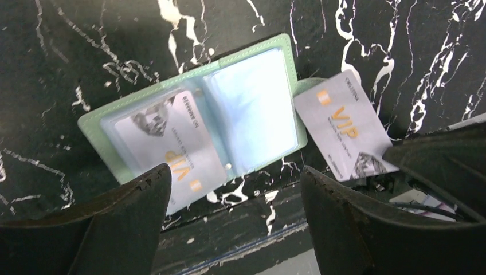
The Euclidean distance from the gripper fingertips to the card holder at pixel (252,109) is 6cm.
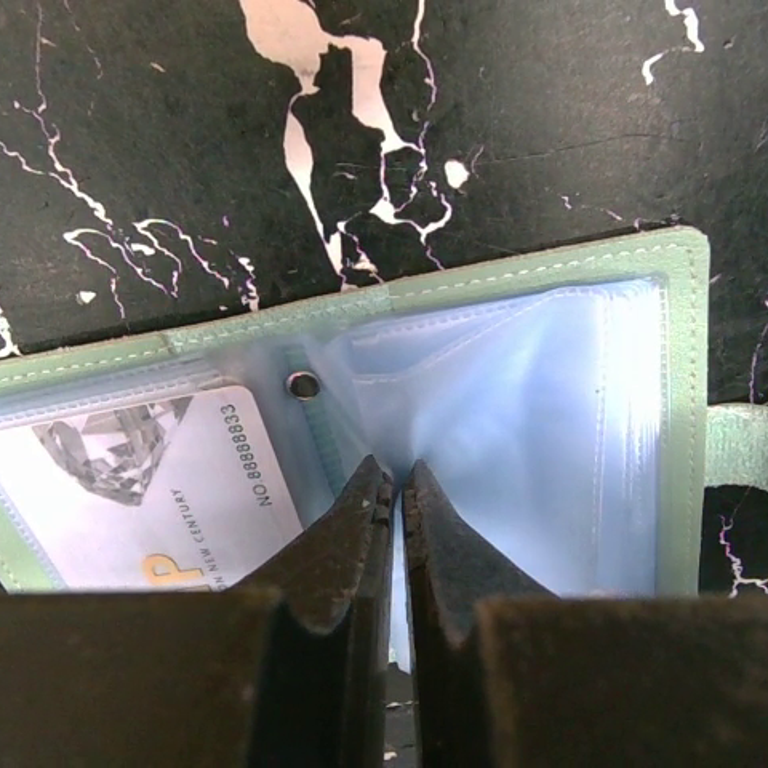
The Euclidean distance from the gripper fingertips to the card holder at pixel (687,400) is 6cm.
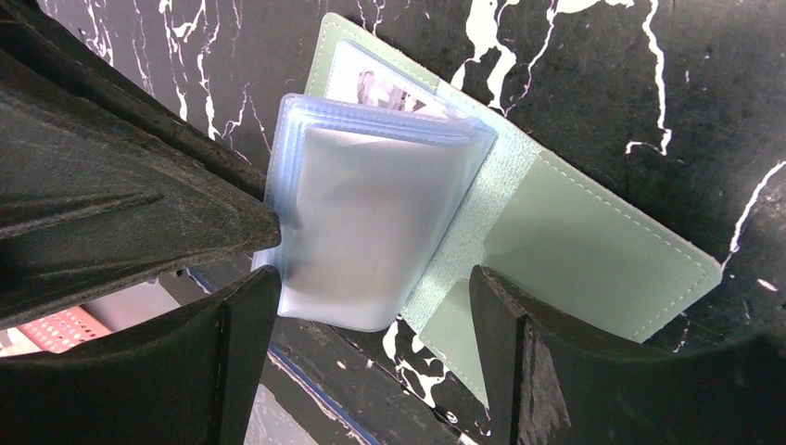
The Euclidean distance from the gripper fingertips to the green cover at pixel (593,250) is 7cm.
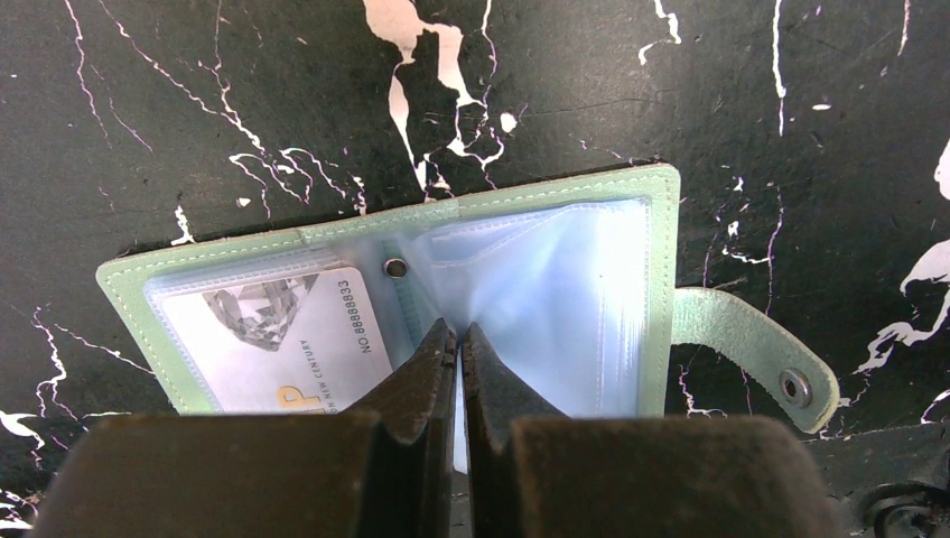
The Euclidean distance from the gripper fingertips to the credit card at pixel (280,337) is 5cm.
